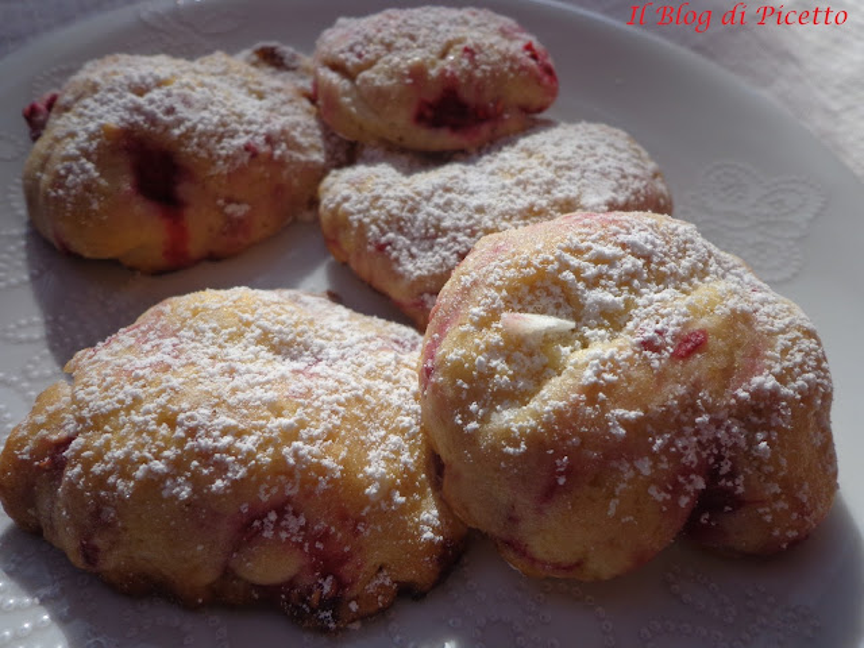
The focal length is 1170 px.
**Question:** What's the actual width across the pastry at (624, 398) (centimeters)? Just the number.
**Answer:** 7

